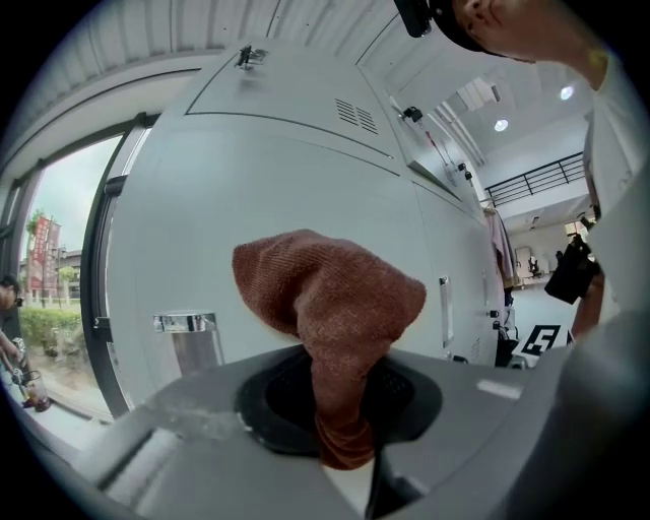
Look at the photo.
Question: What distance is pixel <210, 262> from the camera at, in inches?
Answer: ~3.2 in

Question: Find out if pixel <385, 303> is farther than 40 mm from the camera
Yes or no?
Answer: yes

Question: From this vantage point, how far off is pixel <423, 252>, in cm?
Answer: ~18.1 cm

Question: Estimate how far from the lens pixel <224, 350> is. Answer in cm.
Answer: ~7.7 cm

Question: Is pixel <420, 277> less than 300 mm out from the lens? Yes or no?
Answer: yes

